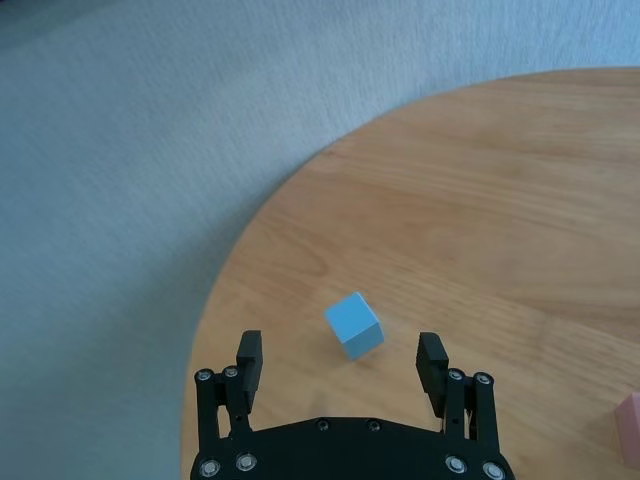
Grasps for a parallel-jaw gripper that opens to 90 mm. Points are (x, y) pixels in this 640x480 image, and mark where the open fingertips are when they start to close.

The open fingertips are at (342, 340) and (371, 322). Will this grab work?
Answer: No

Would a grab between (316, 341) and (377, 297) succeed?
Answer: Yes

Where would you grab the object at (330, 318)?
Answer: [[326, 350], [386, 313]]

